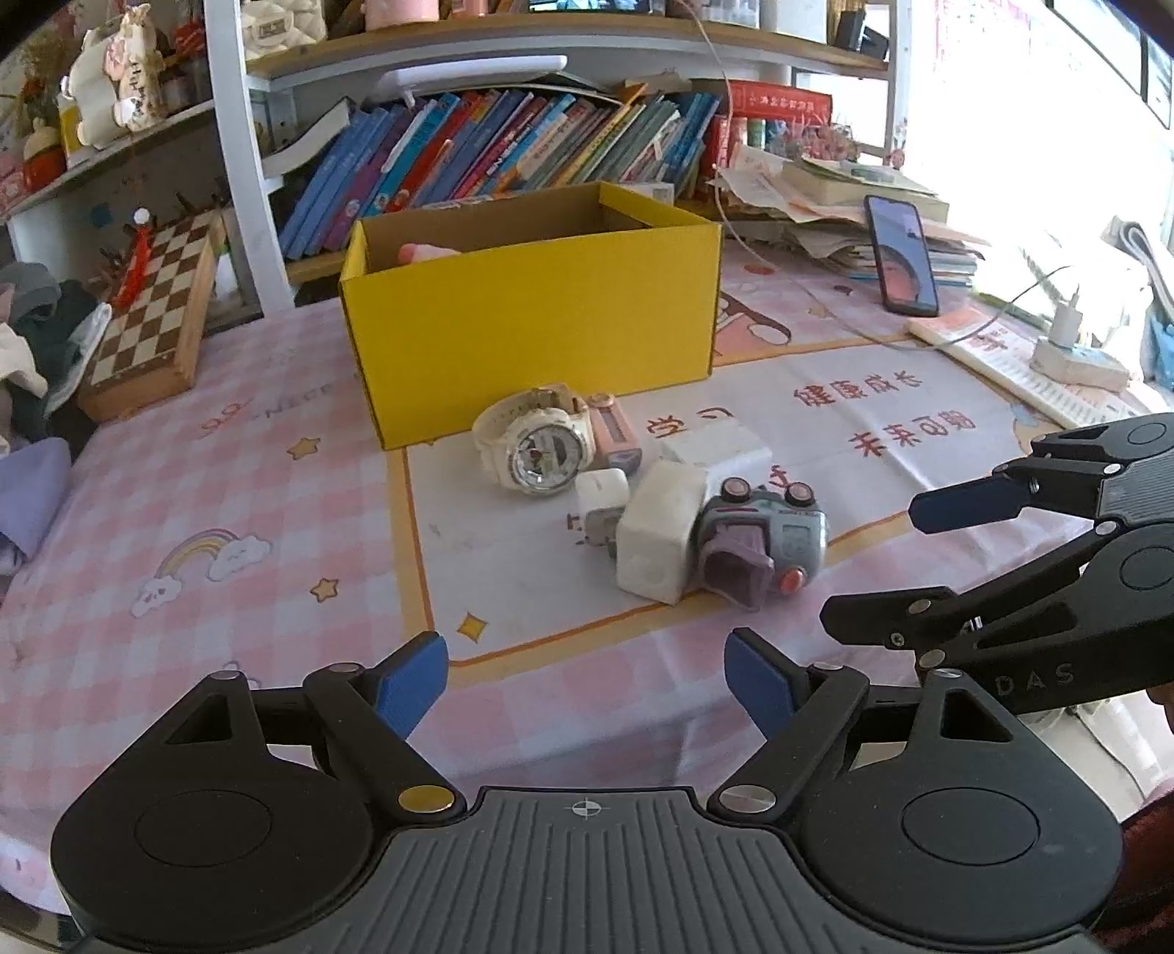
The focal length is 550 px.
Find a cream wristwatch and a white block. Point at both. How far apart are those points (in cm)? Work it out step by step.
Cream wristwatch: at (536, 439), depth ≈ 28.2 cm
White block: at (654, 551), depth ≈ 22.7 cm
Gap across the image ≈ 7.6 cm
Depth gap = 28.2 - 22.7 = 5.5 cm
Straight-line distance = √(gap across the image² + depth gap²) = √(7.6² + 5.5²) = 9.4 cm
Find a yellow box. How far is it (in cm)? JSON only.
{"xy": [585, 286], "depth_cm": 31.1}
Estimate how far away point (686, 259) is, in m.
0.321
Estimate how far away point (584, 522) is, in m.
0.263
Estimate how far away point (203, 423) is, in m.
0.388
